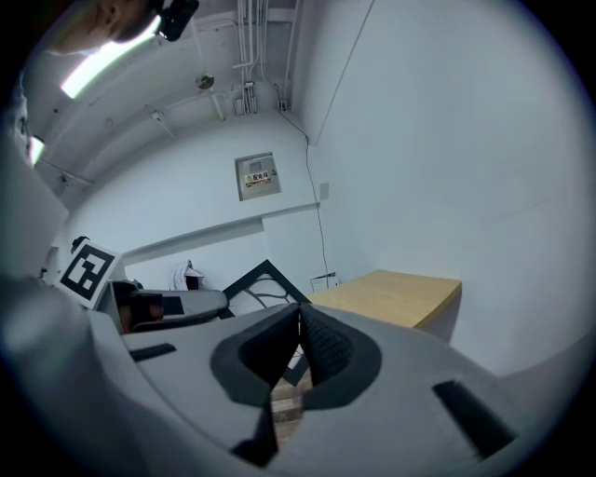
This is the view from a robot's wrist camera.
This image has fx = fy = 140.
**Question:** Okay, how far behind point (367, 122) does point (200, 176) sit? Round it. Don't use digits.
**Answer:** Seventy centimetres.

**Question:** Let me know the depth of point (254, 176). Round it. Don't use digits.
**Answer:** One hundred forty-eight centimetres.

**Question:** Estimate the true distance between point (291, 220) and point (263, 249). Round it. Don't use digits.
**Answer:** Forty-four centimetres.

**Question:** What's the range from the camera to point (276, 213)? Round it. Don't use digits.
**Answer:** One hundred forty-seven centimetres.

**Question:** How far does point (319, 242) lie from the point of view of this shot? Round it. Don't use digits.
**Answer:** One hundred fifty centimetres.

